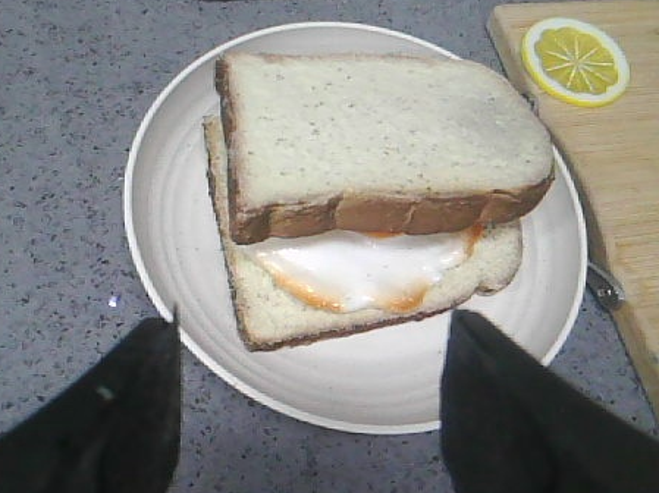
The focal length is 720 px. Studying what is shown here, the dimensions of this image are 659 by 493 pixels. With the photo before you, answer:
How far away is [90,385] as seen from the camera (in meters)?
0.09

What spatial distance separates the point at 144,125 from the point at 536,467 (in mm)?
247

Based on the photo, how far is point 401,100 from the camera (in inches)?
12.30

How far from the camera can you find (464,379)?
108mm

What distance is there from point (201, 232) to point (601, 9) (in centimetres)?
26.7

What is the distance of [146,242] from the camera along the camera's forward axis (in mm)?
282

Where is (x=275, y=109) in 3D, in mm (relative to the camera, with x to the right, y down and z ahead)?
(-23, -57, 296)

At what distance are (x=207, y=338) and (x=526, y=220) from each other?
6.15 inches

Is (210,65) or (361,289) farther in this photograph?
(210,65)

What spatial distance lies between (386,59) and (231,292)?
0.13 m

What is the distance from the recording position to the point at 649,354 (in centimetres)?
31.5

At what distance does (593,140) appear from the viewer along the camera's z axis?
14.15 inches

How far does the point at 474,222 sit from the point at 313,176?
67 millimetres

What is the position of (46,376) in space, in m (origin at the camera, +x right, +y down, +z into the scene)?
(-0.106, 0.048, 0.273)

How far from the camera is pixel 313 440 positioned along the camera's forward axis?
11.14 inches

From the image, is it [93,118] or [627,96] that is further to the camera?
[627,96]

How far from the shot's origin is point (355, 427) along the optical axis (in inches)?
10.30

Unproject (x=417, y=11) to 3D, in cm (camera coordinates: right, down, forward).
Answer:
(5.0, -13.3, 40.0)

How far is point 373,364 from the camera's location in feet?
0.98

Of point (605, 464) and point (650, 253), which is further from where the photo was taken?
point (650, 253)

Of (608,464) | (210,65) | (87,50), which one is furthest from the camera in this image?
(87,50)

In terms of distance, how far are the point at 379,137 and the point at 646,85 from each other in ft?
0.60

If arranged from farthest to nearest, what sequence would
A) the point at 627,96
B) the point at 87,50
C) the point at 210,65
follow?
1. the point at 627,96
2. the point at 87,50
3. the point at 210,65
